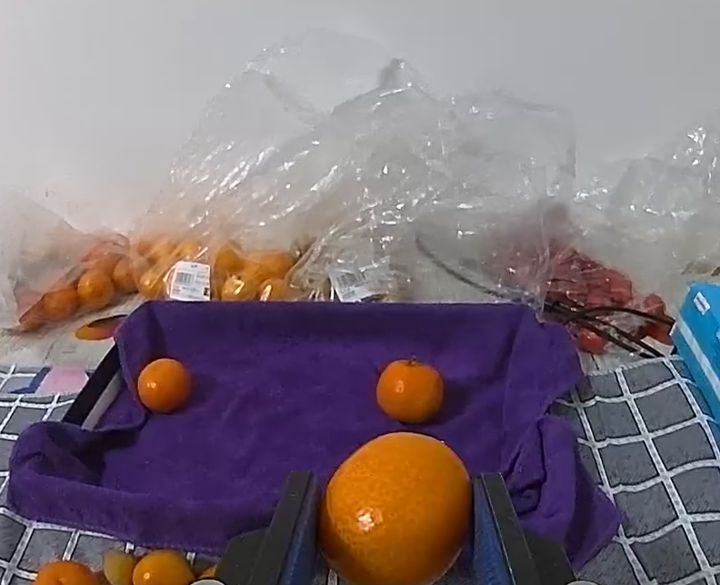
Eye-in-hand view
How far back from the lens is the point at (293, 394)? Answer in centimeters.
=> 39.8
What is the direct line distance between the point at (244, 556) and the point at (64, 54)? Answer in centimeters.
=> 59.9
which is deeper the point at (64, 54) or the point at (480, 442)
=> point at (64, 54)
